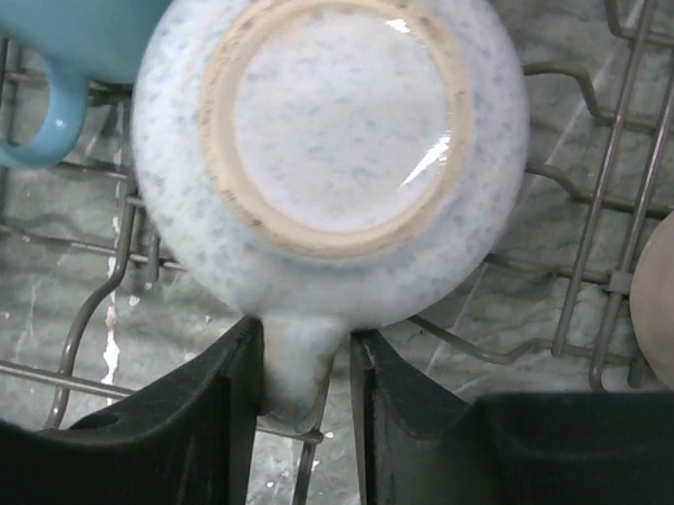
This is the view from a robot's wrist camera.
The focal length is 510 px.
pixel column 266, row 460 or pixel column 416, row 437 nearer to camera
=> Pixel column 416, row 437.
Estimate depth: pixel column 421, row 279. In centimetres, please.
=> 12.5 cm.
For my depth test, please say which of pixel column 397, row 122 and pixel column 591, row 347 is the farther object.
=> Pixel column 591, row 347.
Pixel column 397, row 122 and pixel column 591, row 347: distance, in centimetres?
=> 13.9 cm.
